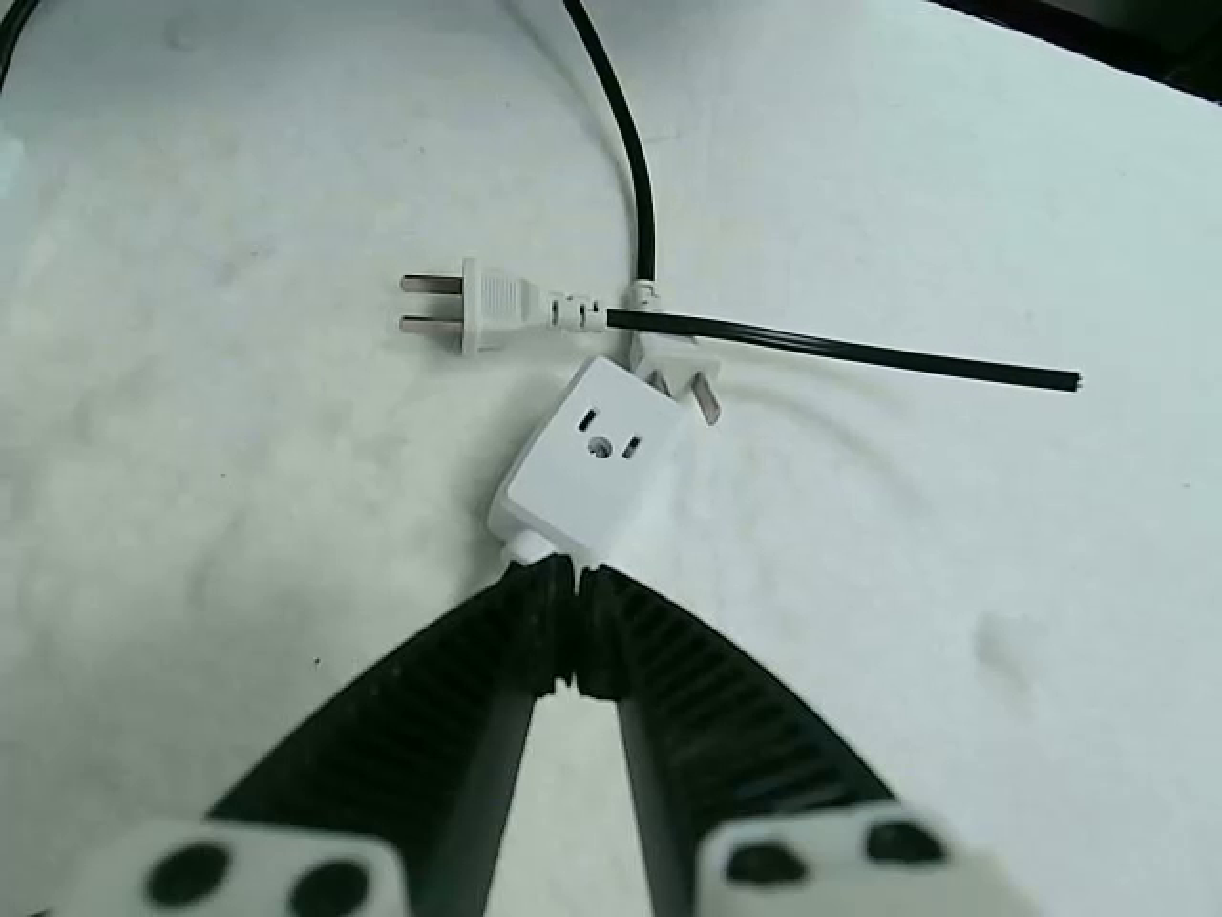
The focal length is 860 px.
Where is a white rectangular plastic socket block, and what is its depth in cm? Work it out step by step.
Position in the image: (590, 459)
Opposite edges: (532, 436), (640, 497)
Size in pixels = √((640 - 532)² + (497 - 436)²) = 124 px
True size ≈ 3.2 cm
Distance = focal length × true size / size in pixels = 860 × 3.2 / 124 = 22.2 cm
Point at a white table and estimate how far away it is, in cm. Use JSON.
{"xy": [228, 497], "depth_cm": 20.9}
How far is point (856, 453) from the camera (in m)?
0.263
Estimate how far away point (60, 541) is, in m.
0.191
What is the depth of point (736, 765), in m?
0.090
